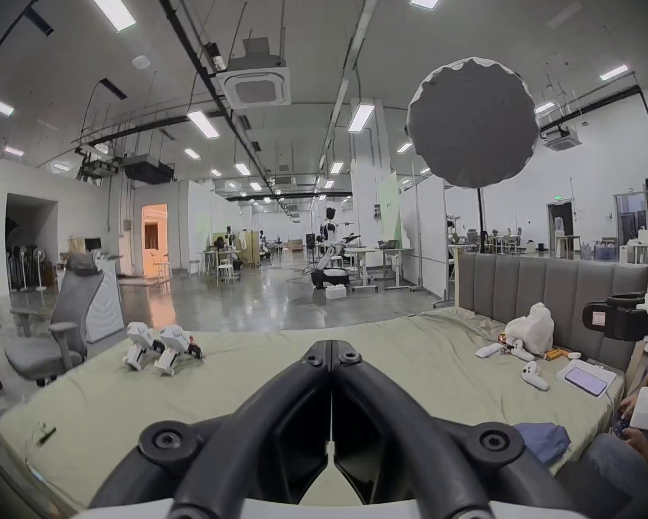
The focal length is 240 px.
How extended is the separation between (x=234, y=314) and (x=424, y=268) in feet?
9.70

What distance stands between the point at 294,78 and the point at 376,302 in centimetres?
551.3

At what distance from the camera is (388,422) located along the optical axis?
2.31 inches

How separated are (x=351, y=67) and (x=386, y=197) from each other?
2.71m

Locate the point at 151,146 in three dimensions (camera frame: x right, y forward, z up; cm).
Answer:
(-525.3, 532.7, 326.3)

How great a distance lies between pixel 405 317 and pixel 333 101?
652.8cm

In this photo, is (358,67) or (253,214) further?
(253,214)

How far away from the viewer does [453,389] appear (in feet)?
1.99

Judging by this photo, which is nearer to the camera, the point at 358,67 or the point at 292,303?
the point at 292,303

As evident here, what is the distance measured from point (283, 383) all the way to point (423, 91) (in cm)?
145.3

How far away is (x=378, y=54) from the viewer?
3.68m

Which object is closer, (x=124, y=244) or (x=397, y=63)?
(x=397, y=63)

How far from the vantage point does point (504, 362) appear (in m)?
0.66

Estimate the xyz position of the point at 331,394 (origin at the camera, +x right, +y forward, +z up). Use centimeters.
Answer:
(0.3, 8.9, -5.6)

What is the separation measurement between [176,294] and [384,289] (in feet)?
13.29

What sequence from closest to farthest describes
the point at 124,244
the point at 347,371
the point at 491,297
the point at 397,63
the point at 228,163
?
the point at 347,371
the point at 491,297
the point at 397,63
the point at 124,244
the point at 228,163

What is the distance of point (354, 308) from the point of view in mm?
3186

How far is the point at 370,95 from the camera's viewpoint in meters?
5.32

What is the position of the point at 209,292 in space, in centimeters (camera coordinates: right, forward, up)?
(-230.5, 442.4, -68.8)

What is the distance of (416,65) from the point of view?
12.527ft

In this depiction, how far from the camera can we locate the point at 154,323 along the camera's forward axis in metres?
2.50

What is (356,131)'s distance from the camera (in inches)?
192.94

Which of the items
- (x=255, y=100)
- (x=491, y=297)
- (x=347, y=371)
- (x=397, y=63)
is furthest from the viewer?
(x=397, y=63)
